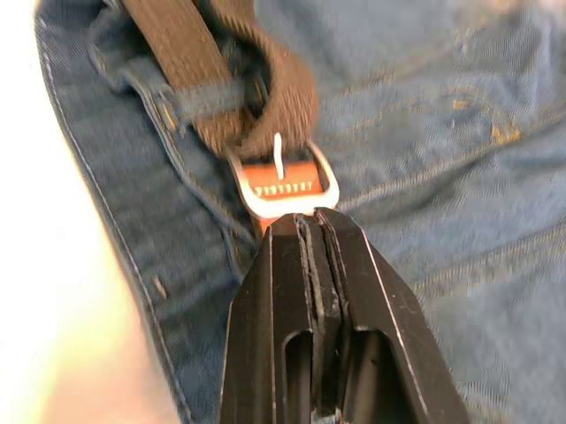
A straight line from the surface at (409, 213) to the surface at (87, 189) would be 131 millimetres long.
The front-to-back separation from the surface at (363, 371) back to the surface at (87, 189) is 79 millimetres.
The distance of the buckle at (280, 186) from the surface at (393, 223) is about 53 millimetres.
